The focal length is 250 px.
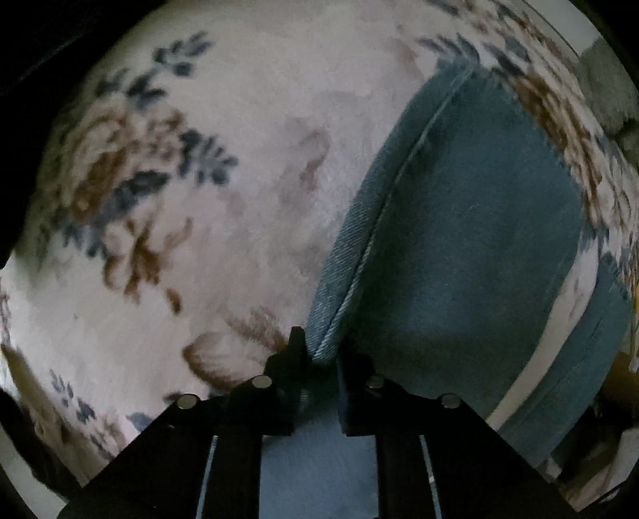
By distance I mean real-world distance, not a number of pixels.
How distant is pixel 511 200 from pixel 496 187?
14 mm

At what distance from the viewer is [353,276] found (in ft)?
0.311

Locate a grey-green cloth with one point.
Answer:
(607,88)

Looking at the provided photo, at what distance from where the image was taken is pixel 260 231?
11.6 centimetres

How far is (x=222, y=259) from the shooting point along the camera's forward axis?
11.5 cm

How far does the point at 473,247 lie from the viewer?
0.101m

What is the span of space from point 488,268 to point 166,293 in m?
0.169

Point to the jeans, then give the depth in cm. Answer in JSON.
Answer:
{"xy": [459, 224], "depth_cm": 10.0}

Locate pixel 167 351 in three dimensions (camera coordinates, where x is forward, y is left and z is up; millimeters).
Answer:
(112, 84, -46)

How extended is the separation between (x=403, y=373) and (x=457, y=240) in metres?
0.068

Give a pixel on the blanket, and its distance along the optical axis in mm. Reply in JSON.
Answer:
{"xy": [200, 200], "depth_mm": 112}

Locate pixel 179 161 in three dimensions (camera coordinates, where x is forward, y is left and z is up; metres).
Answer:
(0.110, 0.076, 0.060)

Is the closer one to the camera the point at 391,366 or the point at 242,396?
the point at 242,396

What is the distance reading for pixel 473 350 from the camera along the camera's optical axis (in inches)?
4.17

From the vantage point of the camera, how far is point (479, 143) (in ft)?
0.318

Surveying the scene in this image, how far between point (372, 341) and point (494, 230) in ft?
0.280

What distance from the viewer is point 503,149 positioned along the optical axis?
0.098 meters

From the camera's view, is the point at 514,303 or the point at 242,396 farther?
the point at 514,303

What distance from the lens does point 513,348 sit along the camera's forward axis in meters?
0.108
